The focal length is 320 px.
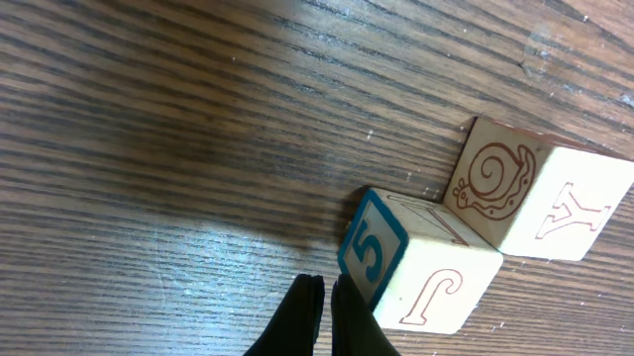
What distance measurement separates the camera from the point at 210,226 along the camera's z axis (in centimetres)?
9.7

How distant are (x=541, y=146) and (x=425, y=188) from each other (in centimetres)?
3.7

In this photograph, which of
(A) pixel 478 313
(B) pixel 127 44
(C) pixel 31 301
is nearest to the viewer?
(B) pixel 127 44

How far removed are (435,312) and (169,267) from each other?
80 mm

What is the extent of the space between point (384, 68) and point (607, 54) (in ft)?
0.245

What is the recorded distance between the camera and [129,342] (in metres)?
0.108

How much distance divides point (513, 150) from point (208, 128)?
81 mm

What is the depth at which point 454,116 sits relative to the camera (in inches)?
3.87

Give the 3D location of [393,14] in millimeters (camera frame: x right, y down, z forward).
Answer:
(20, -43, 83)

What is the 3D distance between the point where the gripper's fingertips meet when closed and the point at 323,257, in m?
0.017

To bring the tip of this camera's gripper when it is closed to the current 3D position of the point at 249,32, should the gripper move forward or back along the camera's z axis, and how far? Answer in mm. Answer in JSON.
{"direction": "back", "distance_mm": 17}

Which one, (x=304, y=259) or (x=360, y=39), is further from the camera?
(x=304, y=259)

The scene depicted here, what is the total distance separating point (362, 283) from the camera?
9.0 cm

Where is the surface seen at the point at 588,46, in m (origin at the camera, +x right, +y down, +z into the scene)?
(0.084, -0.041, 0.098)

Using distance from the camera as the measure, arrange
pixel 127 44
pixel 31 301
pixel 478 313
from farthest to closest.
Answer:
1. pixel 478 313
2. pixel 31 301
3. pixel 127 44

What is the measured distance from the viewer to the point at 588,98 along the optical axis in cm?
10.6

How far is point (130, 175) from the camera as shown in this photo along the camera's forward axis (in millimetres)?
86

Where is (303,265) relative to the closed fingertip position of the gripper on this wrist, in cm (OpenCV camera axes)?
(-0.4, -0.4, 1.5)

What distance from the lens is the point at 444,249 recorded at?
7.9cm

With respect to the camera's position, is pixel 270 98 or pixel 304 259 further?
pixel 304 259

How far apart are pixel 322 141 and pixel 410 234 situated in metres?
0.036

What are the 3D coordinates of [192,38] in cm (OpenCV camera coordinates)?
(-3.0, -3.3, 7.6)

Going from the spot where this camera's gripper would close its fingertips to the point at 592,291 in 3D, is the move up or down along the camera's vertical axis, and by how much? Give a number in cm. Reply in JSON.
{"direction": "down", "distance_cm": 2.0}

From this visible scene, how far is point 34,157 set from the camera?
0.079 metres

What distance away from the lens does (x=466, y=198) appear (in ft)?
0.323

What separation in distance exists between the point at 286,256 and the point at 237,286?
0.065 ft

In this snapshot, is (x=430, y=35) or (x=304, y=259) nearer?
(x=430, y=35)
